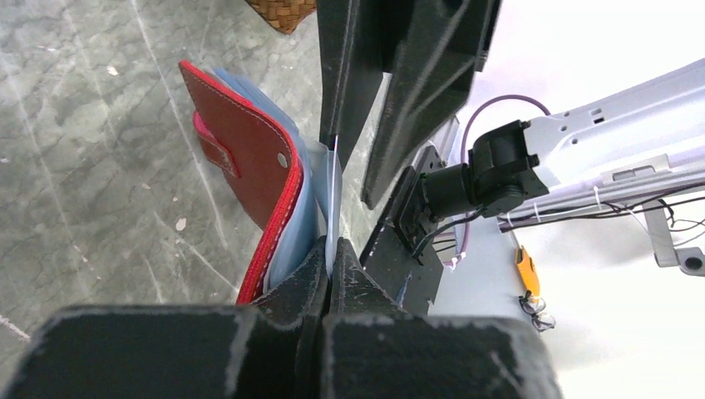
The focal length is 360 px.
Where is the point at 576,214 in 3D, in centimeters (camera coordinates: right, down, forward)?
(43.2, 2.4, 68.4)

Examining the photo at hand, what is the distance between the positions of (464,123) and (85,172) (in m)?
0.654

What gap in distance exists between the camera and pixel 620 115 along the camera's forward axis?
1.071 ft

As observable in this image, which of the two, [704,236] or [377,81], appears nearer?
[377,81]

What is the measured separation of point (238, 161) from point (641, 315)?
51.06 inches

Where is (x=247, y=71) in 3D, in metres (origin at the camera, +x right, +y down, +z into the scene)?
(-0.083, -0.104, 0.286)

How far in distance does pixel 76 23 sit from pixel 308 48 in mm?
208

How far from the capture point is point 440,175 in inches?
17.83

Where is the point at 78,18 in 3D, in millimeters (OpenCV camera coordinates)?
(-150, -100, 195)

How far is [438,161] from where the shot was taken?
1.788ft

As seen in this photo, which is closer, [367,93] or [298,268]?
[298,268]

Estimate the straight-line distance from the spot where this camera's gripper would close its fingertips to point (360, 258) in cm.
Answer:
19.8

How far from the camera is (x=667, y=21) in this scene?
508 millimetres

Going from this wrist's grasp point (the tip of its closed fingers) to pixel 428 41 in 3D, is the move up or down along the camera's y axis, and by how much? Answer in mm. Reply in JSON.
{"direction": "up", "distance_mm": 73}

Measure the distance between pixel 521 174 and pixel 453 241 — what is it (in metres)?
0.175

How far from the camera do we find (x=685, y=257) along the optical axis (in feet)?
2.176

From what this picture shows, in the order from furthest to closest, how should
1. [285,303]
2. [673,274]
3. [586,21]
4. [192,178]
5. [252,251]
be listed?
[673,274], [586,21], [252,251], [192,178], [285,303]

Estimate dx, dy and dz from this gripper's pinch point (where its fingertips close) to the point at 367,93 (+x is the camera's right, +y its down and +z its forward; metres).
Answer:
(0.013, -0.067, 0.014)

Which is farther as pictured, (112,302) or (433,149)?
(433,149)

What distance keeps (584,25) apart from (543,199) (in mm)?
318

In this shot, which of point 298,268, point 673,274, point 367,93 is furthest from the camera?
point 673,274

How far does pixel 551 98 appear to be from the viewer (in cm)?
62.1

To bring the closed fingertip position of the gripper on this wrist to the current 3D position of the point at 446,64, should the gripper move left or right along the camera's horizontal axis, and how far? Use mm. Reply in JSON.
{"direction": "right", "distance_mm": 47}

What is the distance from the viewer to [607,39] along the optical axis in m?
0.543

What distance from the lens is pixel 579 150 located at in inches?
13.64

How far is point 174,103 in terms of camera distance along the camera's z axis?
228 mm

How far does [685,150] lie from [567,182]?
1.484ft
